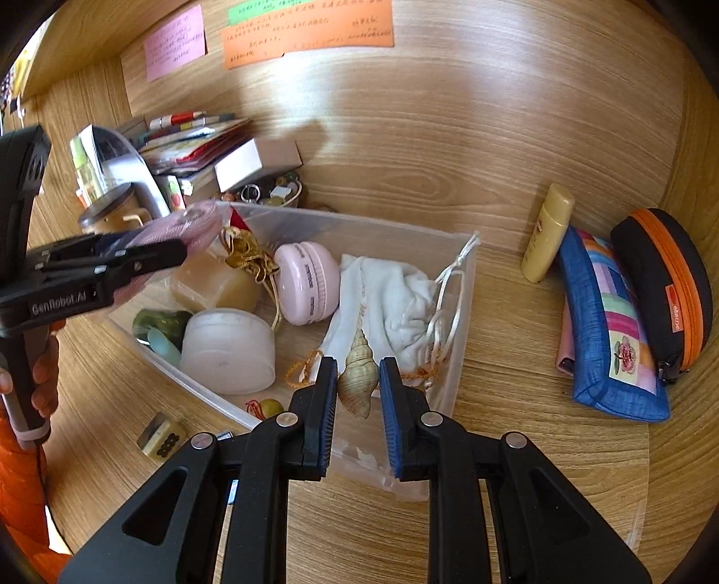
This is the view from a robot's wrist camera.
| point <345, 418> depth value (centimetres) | 17.6 |
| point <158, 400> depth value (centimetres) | 18.1 |
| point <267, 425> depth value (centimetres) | 7.6 |
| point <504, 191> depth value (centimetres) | 24.4 |
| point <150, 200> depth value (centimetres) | 25.7 |
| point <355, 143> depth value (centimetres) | 26.8 |
